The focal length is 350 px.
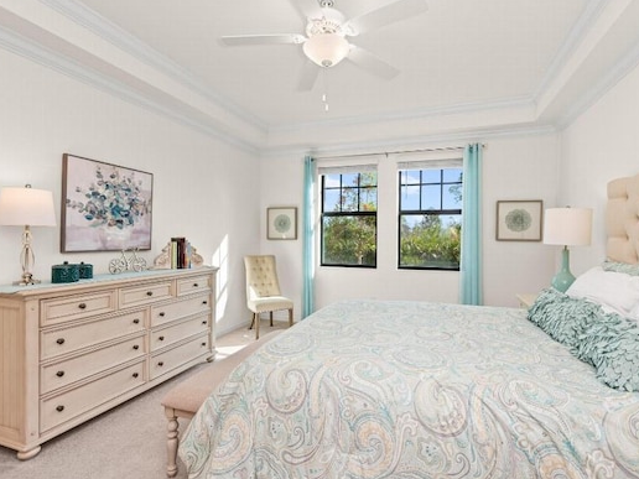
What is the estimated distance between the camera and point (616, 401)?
1.14 m

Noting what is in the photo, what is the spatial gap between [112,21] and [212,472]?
9.50ft

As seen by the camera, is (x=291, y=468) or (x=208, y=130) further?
(x=208, y=130)

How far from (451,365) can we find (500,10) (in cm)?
229

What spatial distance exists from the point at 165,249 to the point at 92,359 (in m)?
1.21

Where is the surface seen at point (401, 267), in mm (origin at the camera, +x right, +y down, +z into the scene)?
(1123, 379, 4613)

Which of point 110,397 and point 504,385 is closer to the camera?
point 504,385

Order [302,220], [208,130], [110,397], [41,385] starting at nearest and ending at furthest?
[41,385]
[110,397]
[208,130]
[302,220]

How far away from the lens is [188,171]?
154 inches

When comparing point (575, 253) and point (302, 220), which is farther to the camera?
point (302, 220)

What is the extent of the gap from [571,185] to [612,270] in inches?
64.1

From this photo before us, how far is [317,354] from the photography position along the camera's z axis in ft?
5.32

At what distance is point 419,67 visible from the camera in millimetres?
3005

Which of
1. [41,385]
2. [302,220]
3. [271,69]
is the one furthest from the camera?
[302,220]

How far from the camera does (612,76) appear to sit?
251 cm

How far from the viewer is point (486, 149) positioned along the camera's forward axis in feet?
13.4

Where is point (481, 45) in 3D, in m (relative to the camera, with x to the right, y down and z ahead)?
(1.28, -1.53, 2.61)

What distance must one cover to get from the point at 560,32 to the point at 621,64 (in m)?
0.50

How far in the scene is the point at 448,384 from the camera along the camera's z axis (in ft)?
4.34

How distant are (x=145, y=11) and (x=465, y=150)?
3.46 m

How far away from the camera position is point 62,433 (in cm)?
232

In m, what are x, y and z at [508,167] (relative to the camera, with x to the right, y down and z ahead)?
(2.28, -0.87, 4.01)

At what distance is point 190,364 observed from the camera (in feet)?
10.9
